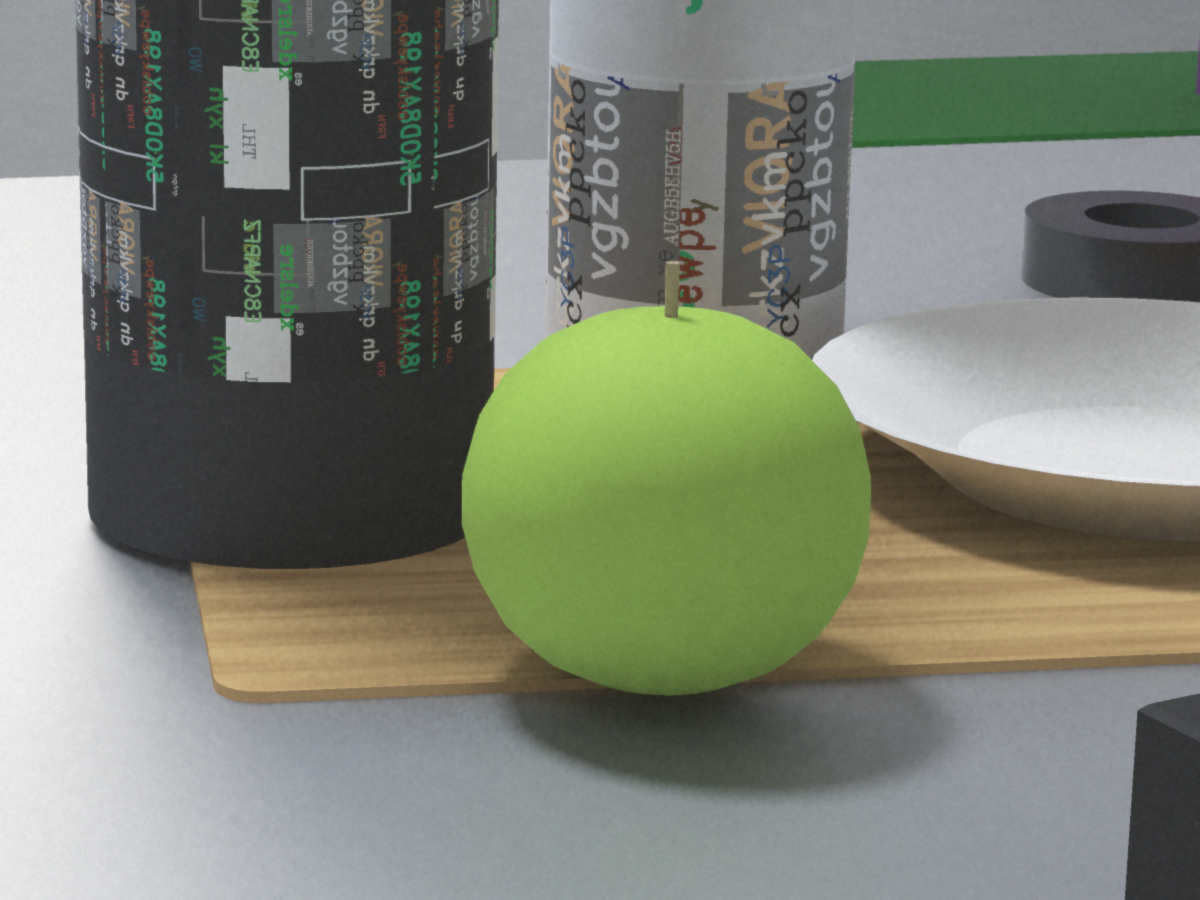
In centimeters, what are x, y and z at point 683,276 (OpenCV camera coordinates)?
(2.0, -4.1, 82.9)

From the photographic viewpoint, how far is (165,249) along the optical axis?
2.325 feet

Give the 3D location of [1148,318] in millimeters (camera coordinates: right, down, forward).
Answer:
(134, -32, 859)

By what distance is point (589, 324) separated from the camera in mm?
647

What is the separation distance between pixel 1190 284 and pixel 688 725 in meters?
0.35

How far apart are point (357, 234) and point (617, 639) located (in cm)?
12.1

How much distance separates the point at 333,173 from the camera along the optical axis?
700 mm

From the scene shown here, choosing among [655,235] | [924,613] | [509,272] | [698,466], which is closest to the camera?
[698,466]

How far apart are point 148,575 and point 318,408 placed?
51 mm

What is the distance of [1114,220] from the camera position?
99.5 centimetres

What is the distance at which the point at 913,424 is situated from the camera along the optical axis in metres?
0.80

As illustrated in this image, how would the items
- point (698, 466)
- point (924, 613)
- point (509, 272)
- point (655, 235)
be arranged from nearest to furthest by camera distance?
point (698, 466) < point (924, 613) < point (655, 235) < point (509, 272)

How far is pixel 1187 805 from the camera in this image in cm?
54.2

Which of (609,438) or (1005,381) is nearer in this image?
(609,438)

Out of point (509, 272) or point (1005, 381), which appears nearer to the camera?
point (1005, 381)

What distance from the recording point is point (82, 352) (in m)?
0.89

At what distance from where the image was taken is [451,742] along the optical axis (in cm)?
63.7

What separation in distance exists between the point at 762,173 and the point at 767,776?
0.23 m

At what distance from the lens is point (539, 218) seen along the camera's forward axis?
1046 millimetres

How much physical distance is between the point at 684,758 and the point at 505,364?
270 millimetres

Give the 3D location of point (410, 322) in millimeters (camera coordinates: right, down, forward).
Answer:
(-39, -26, 717)

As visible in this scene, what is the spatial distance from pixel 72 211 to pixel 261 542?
346 millimetres

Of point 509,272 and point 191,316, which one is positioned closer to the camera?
point 191,316
